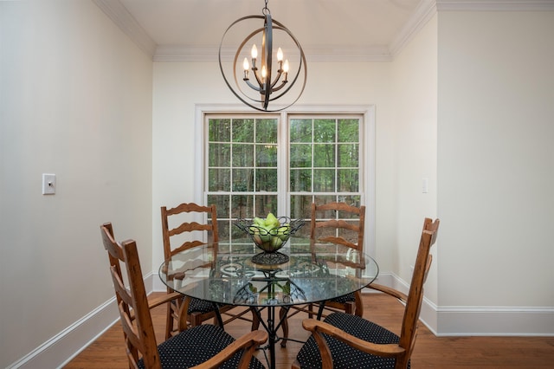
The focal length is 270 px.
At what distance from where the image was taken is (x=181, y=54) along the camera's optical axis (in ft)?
10.3

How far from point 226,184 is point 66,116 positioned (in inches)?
67.8

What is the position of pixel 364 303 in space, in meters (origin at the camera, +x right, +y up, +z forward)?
(0.94, -1.27, 2.83)

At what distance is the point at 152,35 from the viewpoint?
290 centimetres

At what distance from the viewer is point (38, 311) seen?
5.57 feet

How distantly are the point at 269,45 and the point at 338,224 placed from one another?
1.42 meters

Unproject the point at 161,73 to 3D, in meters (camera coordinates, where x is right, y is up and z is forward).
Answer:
(-1.38, 1.33, 3.17)

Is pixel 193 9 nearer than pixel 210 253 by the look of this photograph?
No

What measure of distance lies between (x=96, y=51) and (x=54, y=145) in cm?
94

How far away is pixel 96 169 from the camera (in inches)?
88.0

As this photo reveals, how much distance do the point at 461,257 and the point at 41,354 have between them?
3.16 metres

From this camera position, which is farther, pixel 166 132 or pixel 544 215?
pixel 166 132

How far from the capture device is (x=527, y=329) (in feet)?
7.35

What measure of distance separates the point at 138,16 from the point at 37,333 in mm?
2742

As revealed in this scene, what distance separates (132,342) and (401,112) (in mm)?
3086

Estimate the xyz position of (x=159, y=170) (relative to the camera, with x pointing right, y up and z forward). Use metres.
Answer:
(-1.40, 0.17, 3.16)

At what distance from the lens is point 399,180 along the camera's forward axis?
3.00 m

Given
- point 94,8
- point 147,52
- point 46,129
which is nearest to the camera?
point 46,129

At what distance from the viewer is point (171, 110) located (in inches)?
125

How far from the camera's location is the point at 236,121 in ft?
10.9

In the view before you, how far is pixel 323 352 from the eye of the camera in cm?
107

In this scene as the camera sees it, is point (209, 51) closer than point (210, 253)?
No

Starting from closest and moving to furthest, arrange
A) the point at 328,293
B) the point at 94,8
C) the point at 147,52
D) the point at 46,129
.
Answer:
the point at 328,293 < the point at 46,129 < the point at 94,8 < the point at 147,52
